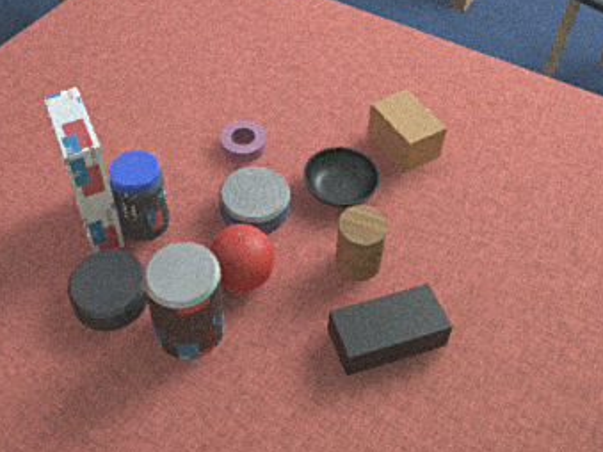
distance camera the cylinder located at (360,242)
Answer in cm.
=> Around 76.4 cm
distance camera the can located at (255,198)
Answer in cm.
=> Around 83.9 cm
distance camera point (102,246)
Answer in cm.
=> Around 81.6 cm
